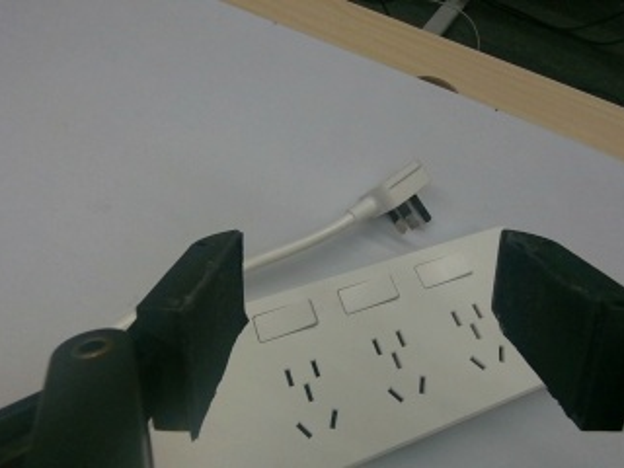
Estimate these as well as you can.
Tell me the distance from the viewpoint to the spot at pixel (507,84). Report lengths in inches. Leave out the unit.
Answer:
14.4
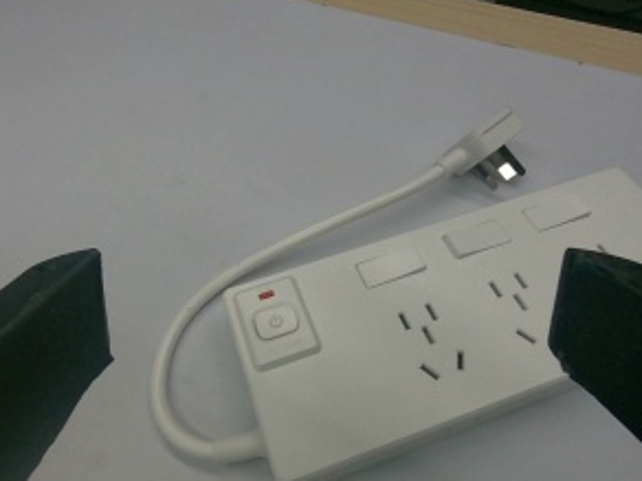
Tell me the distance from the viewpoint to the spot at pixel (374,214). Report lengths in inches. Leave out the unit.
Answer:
10.6
